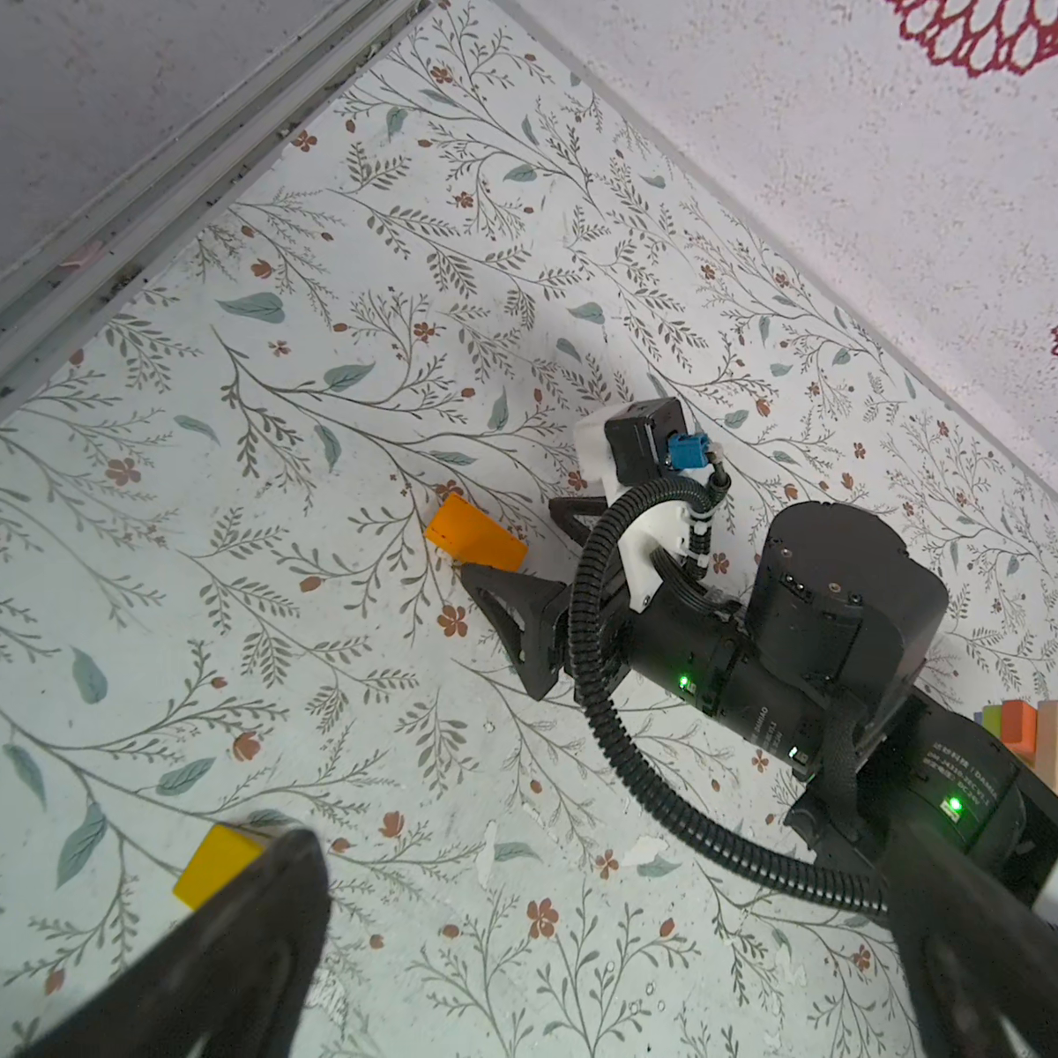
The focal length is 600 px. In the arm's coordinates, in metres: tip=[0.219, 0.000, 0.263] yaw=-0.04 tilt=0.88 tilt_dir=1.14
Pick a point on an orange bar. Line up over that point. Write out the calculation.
Orange bar: pixel (473, 541)
Where the gripper would land: (403, 775)
Error right in the picture ~ 0.025 m
Error up in the picture ~ 0.123 m
Picture right, in the arm's axes = (cos(yaw), sin(yaw)) = (cos(-0.04), sin(-0.04)) = (0.999, -0.040)
Picture up, in the arm's axes = (-sin(yaw), cos(yaw)) = (0.040, 0.999)
Move = error right * picture right + error up * picture up = 0.025 * (0.999, -0.040) + 0.123 * (0.040, 0.999) = (0.030, 0.122) m
New position = tip + move = (0.219, 0.000) + (0.030, 0.122) = (0.249, 0.122) m
Distance to move = sqrt(0.030**2 + 0.122**2) = 0.126 m
Already lined up (within 0.02 m)? 0.126 >= 0.02, so no
